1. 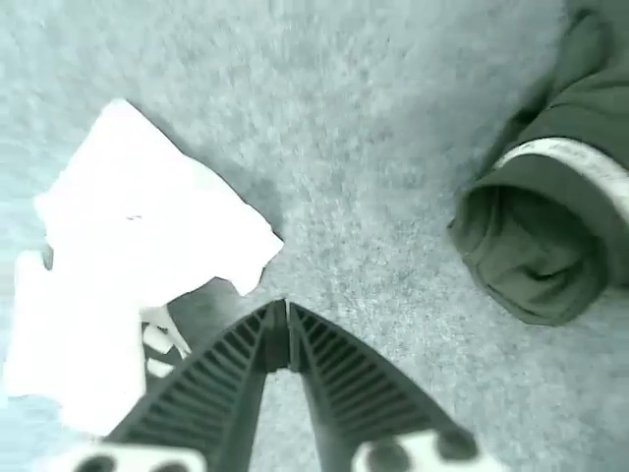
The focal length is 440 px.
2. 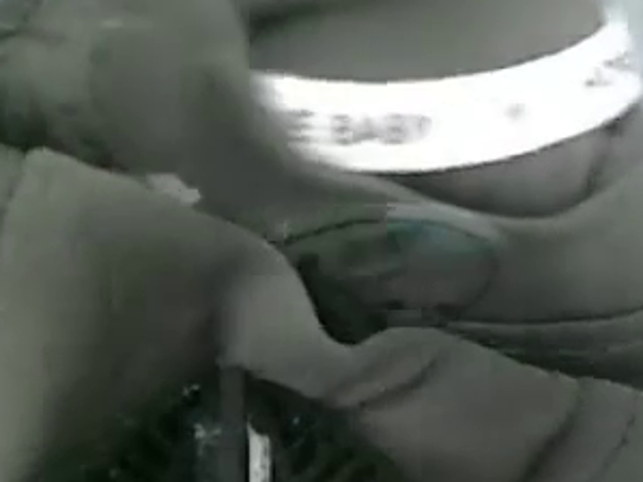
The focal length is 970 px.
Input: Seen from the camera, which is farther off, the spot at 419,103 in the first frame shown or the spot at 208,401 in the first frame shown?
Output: spot at 419,103 in the first frame shown
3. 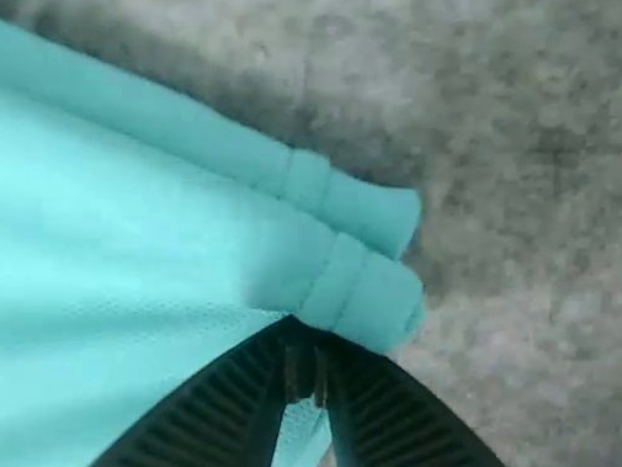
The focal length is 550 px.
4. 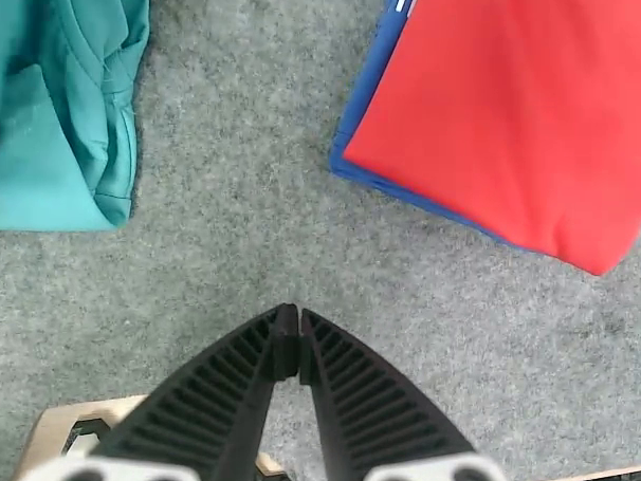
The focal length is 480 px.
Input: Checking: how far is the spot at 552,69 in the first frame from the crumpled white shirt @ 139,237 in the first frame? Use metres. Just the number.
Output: 0.229
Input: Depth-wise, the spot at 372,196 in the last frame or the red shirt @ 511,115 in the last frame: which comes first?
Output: red shirt @ 511,115 in the last frame
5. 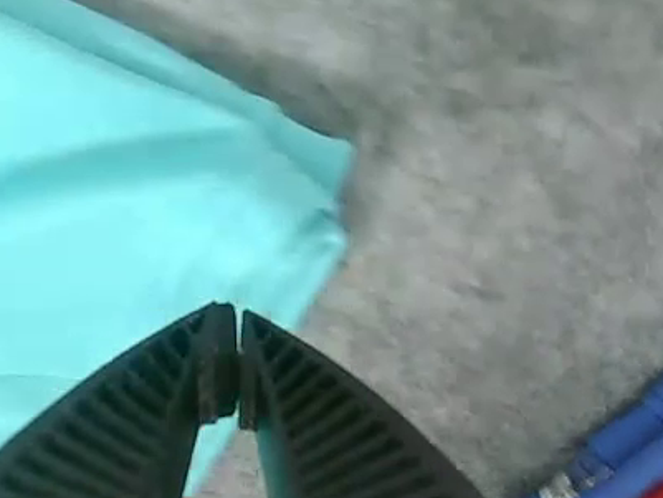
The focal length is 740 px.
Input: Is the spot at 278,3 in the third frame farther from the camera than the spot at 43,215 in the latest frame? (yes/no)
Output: No.
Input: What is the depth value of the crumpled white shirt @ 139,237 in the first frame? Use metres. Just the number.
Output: 0.231
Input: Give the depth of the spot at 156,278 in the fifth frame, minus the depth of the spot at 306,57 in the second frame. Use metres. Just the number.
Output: 0.062
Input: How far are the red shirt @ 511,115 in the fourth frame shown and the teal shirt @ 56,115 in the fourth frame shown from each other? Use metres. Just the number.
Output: 0.200
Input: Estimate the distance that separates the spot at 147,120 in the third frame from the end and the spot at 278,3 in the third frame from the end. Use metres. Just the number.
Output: 0.032
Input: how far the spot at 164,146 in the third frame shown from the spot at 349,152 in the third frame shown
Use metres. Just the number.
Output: 0.036
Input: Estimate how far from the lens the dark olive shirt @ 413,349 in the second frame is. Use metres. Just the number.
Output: 0.127
